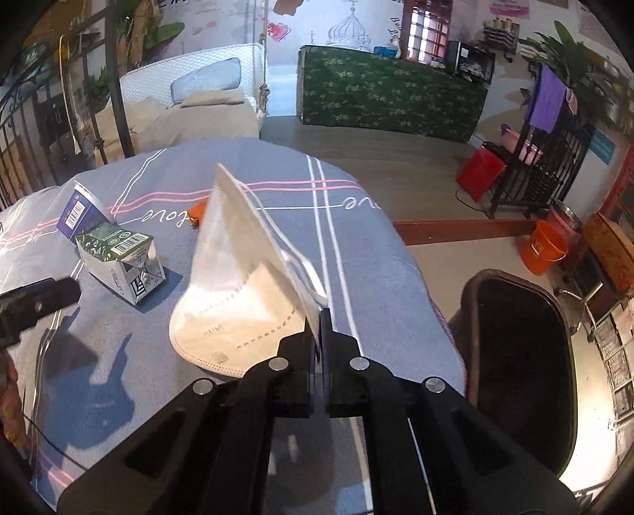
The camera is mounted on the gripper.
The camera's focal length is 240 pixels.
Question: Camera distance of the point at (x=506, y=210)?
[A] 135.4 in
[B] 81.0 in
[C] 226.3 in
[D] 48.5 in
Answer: D

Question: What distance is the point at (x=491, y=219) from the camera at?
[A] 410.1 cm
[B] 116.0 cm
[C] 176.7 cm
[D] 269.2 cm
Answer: B

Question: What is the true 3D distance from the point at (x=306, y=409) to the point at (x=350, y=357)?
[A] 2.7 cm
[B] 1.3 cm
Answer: A

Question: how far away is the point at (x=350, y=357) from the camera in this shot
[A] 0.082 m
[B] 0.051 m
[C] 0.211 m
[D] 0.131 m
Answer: A

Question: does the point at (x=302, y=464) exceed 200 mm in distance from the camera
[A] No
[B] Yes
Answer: A

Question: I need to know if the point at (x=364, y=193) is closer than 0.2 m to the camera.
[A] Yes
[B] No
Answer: B

